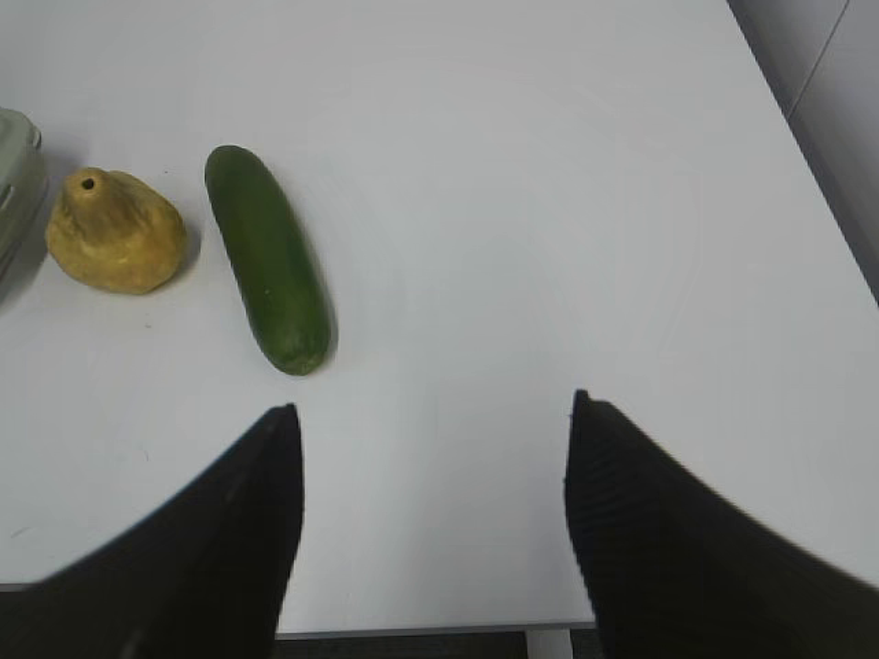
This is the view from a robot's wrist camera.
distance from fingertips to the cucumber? 26.9 cm from the fingertips.
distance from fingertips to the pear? 29.7 cm from the fingertips.
